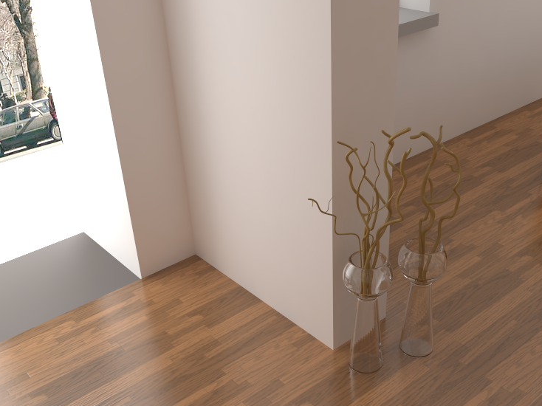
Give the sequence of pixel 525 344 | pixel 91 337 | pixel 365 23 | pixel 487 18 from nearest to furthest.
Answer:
pixel 365 23, pixel 525 344, pixel 91 337, pixel 487 18

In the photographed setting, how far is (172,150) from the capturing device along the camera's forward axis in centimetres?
338

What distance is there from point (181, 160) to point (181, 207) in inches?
10.4

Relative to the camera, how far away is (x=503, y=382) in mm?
2701

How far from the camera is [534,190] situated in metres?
4.18

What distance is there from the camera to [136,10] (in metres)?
3.00

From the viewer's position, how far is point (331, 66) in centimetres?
233

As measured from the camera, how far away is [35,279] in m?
3.94

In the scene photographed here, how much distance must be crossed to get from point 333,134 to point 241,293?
4.01 ft

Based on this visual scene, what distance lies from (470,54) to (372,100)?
2562 mm

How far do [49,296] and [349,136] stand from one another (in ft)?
7.88

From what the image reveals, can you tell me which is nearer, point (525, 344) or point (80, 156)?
point (525, 344)

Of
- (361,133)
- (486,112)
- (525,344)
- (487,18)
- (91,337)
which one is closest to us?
(361,133)

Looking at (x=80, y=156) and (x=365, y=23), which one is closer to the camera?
(x=365, y=23)

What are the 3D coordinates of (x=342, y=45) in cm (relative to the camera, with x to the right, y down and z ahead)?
(25, -55, 233)

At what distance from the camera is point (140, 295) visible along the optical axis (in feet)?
11.1

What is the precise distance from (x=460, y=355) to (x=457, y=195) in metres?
0.83

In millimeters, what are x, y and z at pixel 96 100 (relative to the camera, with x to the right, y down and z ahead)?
(-837, -493, 3168)

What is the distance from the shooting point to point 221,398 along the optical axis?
2.71 metres

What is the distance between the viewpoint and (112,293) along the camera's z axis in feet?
11.2

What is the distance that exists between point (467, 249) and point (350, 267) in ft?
4.23

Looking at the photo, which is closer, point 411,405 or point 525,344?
point 411,405

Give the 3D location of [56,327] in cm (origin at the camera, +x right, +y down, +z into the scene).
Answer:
(-105, 61, 319)
